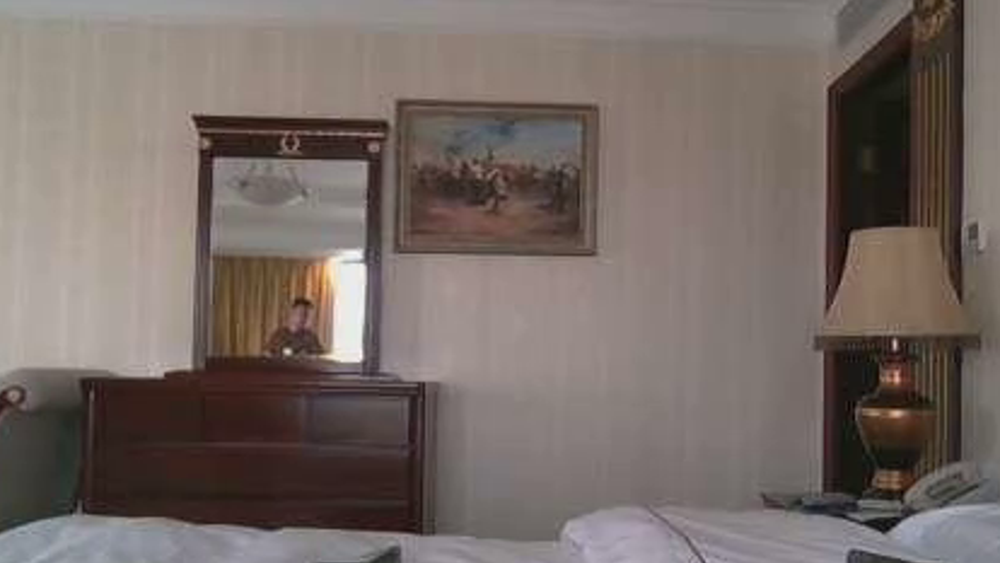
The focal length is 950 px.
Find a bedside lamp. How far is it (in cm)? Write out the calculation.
Position in the image: (894, 300)
Endpoints: (860, 230), (928, 437)
Apparent size = sqrt((928 - 860)**2 + (437 - 230)**2) = 218 px
True size ~ 57.4 cm
Distance = focal length * true size / apparent size = 950 * 57.4 / 218 = 250.1 cm
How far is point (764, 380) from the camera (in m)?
3.80
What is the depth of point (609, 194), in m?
3.78
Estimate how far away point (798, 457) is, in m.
3.80
